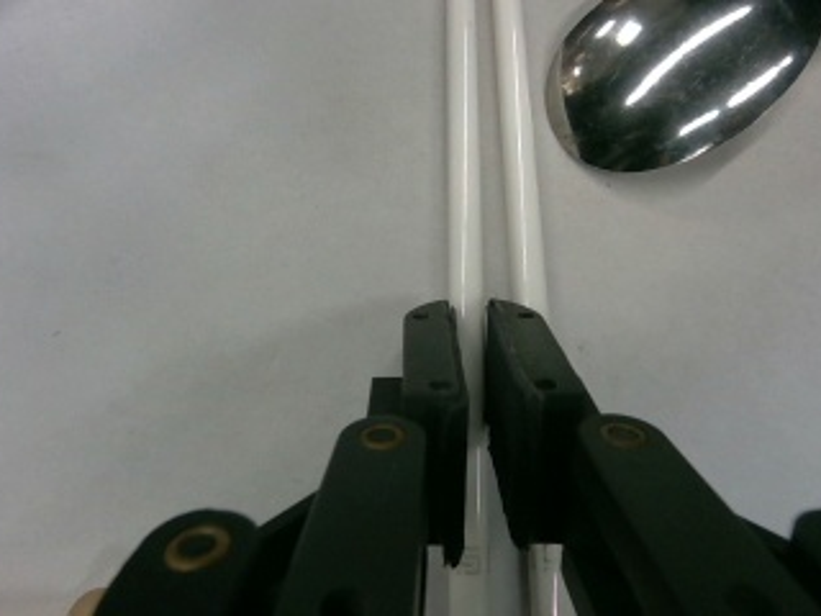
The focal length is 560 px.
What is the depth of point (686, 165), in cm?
11.6
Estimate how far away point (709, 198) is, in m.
0.116
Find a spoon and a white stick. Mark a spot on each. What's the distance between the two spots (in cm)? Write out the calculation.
Spoon: at (673, 70), depth ≈ 10.8 cm
White stick: at (463, 98), depth ≈ 11.5 cm
Offset across the image ≈ 4.1 cm
Depth offset = 11.5 - 10.8 = 0.7 cm
Straight-line distance = √(offset across the image² + depth offset²) = √(4.1² + 0.7²) = 4.2 cm
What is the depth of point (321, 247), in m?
0.112
